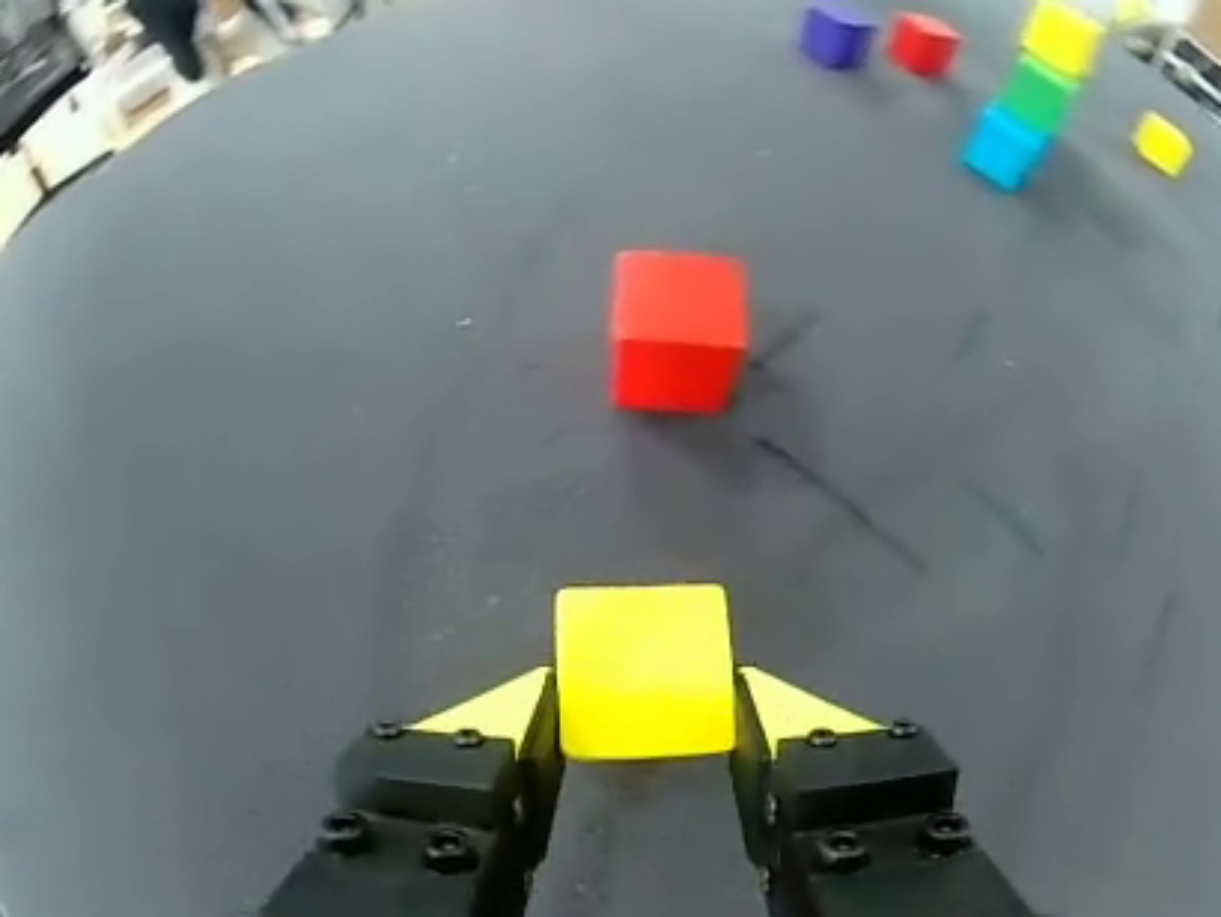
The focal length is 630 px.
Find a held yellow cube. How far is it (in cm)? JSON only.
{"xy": [644, 671], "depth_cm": 9.9}
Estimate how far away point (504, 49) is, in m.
0.271
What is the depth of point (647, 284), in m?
0.151
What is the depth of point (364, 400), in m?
0.162
